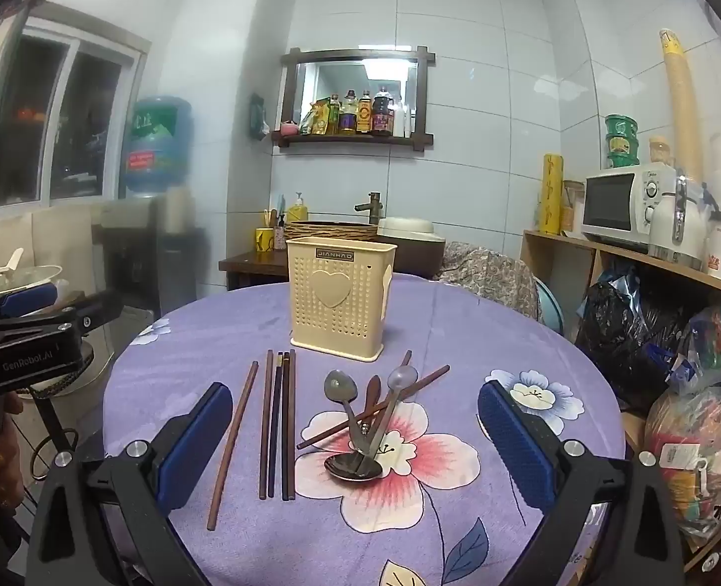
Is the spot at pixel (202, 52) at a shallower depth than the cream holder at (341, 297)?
Nope.
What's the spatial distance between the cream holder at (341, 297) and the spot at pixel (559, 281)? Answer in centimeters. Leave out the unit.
131.0
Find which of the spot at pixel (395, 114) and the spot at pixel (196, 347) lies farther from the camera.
spot at pixel (395, 114)
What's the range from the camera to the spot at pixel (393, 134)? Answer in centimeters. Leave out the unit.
125.1
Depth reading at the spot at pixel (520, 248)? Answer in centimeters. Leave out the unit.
137.6
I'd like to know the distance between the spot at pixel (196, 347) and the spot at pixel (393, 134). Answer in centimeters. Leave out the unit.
122.7
